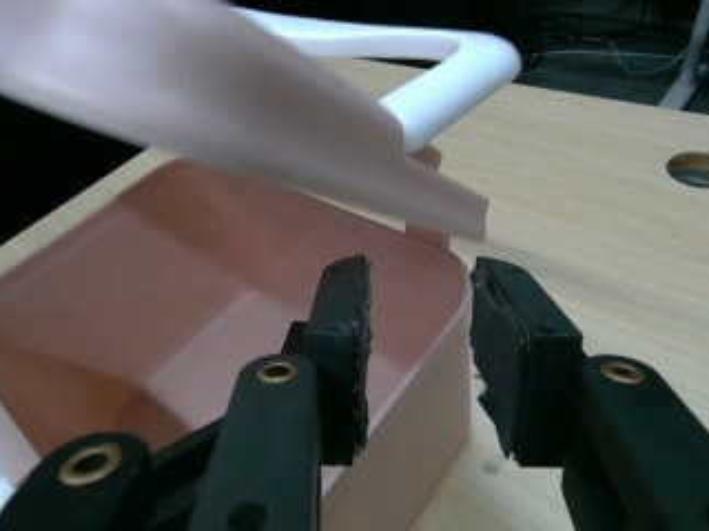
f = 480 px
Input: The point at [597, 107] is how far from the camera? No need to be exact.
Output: It's 47 cm away.
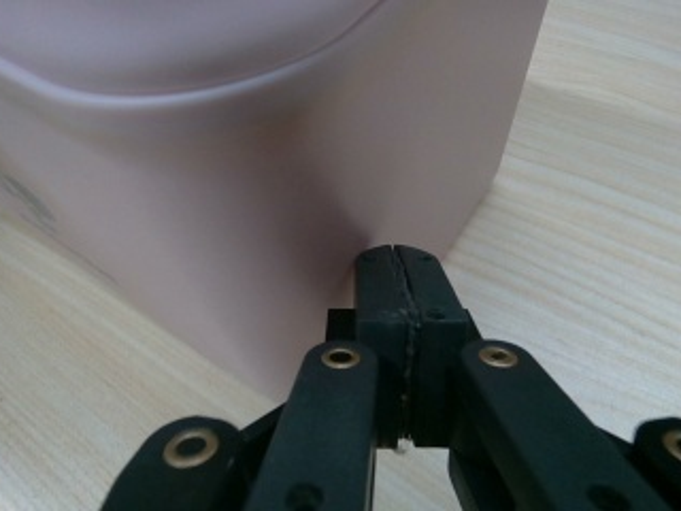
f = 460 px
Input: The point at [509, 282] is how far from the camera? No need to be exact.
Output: It's 18 cm away.
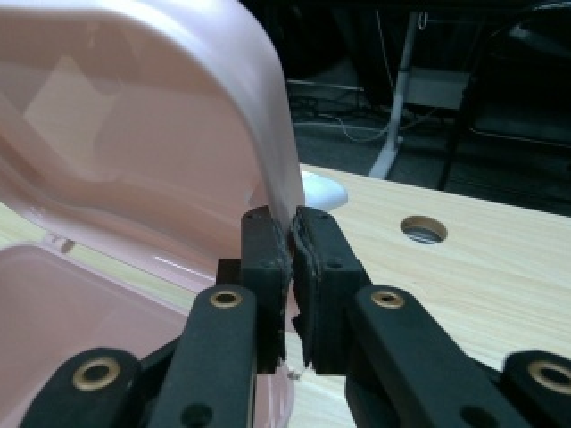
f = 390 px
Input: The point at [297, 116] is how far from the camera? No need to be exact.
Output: It's 216 cm away.
